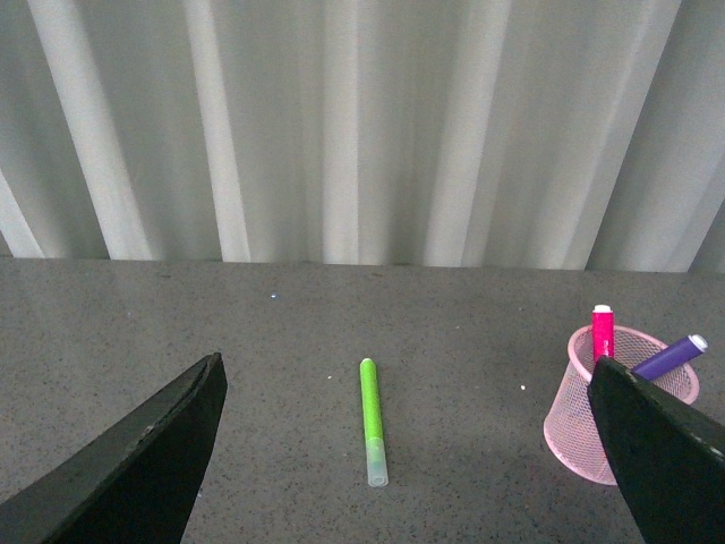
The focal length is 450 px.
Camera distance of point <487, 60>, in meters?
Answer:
Around 0.493 m.
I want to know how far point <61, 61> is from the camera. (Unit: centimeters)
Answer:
Around 48.9 cm.
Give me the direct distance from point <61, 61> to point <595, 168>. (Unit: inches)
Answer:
Around 25.0 in.
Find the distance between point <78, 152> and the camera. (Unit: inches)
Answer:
Around 21.8 in.
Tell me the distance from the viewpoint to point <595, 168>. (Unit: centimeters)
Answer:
Around 56.9 cm.
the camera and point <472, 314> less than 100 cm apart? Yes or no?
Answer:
Yes.
